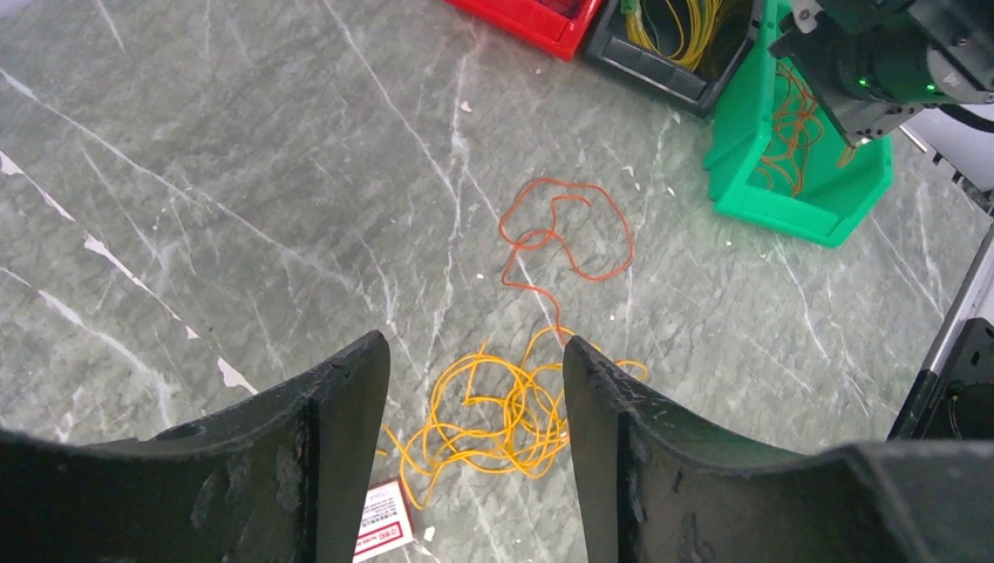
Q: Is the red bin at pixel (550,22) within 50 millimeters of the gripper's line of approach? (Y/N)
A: N
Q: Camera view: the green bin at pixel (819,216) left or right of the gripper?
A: right
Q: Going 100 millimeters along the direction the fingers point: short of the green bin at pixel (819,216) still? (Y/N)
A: Y
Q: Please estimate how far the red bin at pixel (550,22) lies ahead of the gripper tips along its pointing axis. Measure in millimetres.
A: 330 millimeters
